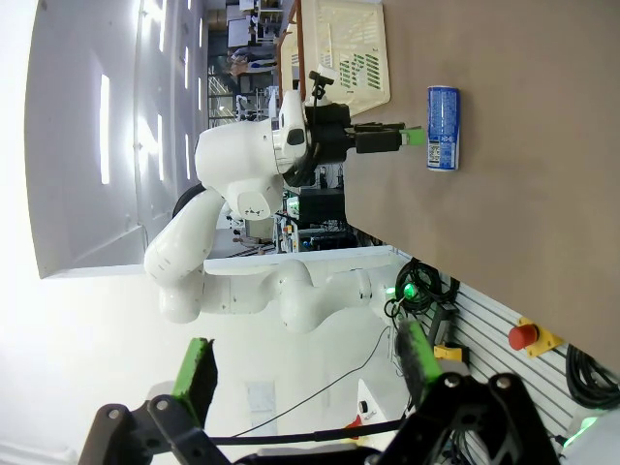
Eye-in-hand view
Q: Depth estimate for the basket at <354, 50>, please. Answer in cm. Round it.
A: 69 cm
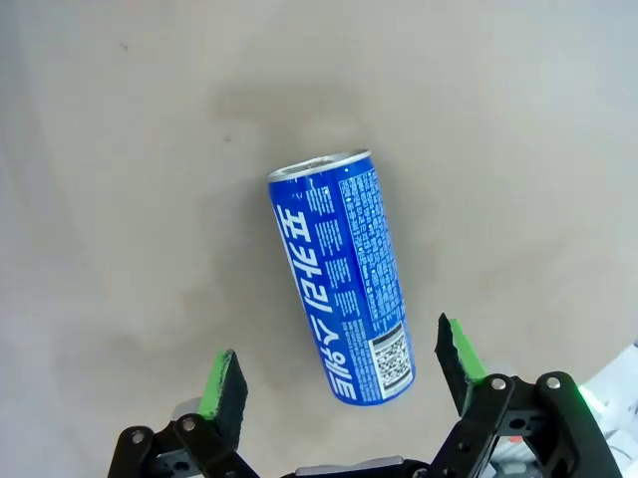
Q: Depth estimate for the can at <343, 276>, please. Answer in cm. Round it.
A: 16 cm
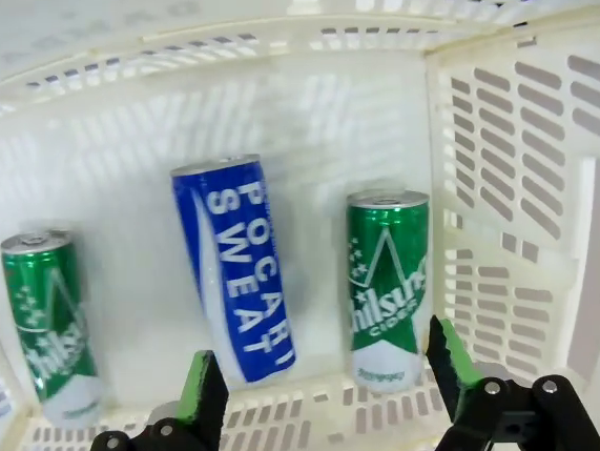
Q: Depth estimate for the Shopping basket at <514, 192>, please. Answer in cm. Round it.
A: 18 cm
